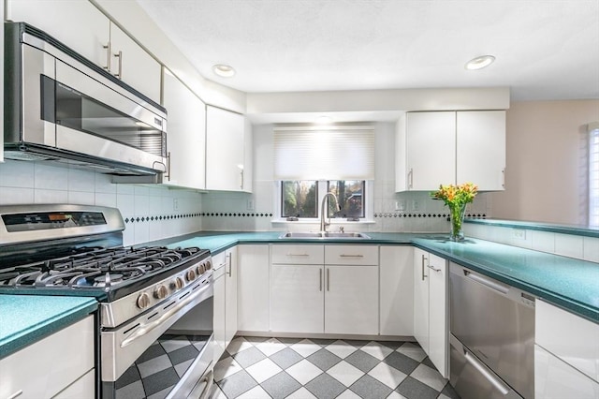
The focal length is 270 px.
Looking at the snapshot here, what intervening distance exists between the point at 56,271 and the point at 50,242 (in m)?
0.31

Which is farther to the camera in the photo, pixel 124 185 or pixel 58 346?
pixel 124 185

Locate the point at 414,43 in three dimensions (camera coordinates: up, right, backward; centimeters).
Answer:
(102, 75, -175)

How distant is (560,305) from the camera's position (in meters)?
0.91

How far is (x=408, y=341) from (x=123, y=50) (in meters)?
2.81

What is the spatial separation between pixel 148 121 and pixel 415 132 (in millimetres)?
2162

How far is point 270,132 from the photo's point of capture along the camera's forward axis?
2885 mm

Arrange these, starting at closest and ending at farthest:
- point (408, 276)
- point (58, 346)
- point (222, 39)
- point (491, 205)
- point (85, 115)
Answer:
point (58, 346), point (85, 115), point (222, 39), point (408, 276), point (491, 205)

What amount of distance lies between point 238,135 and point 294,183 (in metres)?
0.83

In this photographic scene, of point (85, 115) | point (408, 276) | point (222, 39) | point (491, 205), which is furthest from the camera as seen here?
point (491, 205)

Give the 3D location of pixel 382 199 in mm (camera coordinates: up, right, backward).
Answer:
(5, 878, -2816)

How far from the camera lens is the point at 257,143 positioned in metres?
2.89

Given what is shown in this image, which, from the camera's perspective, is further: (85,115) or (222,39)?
(222,39)

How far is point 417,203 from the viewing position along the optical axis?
109 inches

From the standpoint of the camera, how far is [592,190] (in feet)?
8.66

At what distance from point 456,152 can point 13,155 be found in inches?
114

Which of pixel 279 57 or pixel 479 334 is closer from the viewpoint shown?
pixel 479 334

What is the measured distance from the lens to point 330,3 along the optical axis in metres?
1.41

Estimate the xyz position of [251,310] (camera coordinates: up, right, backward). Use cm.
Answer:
(-95, -41, -227)

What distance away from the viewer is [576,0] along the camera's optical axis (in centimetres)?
137

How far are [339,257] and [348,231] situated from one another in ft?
2.06

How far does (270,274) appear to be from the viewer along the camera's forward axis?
2262 mm

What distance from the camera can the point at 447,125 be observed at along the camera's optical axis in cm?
243
